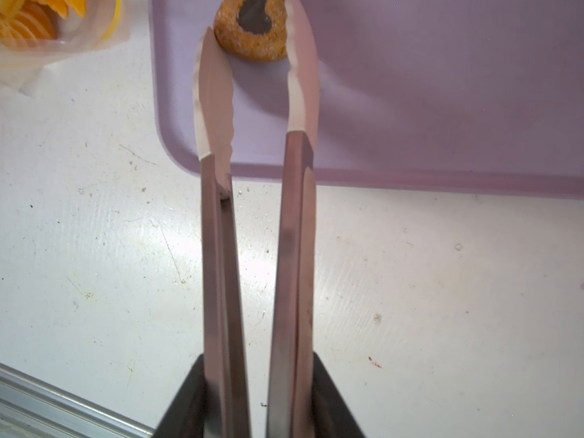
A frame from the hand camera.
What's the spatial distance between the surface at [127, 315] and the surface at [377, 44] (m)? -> 0.270
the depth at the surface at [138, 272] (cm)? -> 21.2
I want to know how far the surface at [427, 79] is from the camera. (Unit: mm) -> 166
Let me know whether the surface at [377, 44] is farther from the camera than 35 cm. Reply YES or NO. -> NO
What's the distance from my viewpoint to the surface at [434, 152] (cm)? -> 17.7
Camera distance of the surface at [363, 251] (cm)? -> 19.6
